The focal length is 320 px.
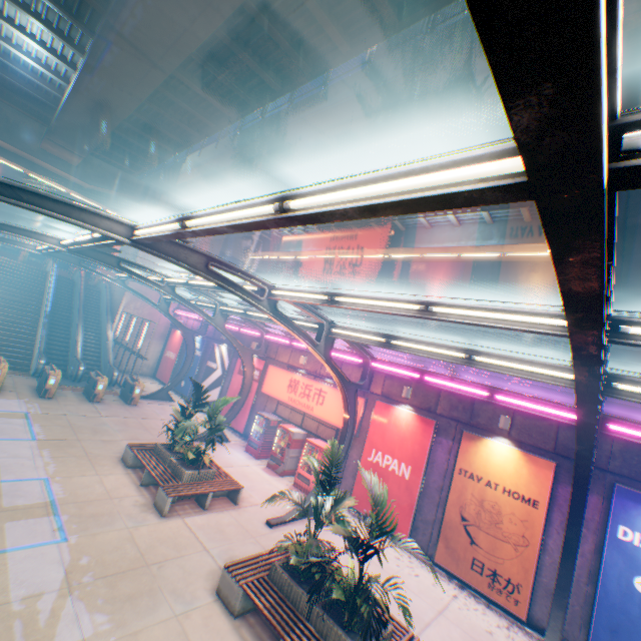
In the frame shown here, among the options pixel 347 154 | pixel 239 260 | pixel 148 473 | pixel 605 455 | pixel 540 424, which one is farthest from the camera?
pixel 239 260

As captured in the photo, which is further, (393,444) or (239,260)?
(239,260)

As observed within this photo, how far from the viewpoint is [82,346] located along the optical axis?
2178cm

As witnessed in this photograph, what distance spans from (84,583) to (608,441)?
1292 centimetres

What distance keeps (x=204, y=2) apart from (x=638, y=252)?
1614cm

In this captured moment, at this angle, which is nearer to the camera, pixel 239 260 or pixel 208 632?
pixel 208 632

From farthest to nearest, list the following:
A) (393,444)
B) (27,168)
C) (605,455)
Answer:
(27,168) → (393,444) → (605,455)

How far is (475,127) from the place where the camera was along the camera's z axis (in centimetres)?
1212

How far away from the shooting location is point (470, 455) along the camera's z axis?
35.2 ft

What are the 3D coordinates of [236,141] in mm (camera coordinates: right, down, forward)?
(-5255, -11235, 20141)

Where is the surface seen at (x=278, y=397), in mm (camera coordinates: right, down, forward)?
(-2213, 4079, 17062)

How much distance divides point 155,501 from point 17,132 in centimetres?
2514

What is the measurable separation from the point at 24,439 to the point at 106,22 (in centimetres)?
1411

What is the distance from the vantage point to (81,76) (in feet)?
43.2

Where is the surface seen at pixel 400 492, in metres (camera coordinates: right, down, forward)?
(2.94, 6.35, 11.84)

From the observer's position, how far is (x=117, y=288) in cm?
2762

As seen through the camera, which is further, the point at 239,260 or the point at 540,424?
the point at 239,260

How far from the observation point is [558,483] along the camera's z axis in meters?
9.23

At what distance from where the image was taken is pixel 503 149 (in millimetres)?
1866

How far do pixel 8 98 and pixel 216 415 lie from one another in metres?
24.3

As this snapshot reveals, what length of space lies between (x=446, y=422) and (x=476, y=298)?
24544 millimetres

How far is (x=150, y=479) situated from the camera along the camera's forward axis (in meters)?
10.6

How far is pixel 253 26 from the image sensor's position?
10.6m
